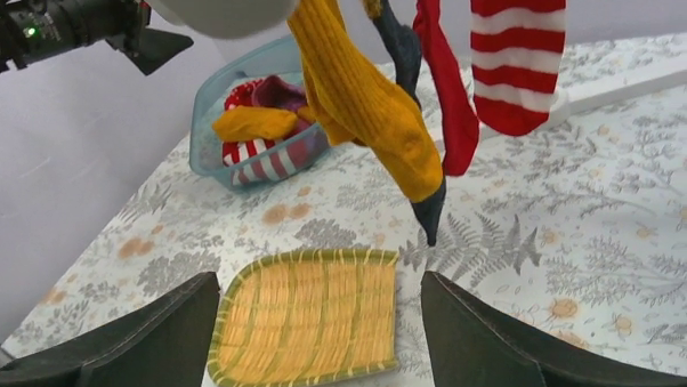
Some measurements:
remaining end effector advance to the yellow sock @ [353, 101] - 70 millimeters
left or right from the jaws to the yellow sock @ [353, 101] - Right
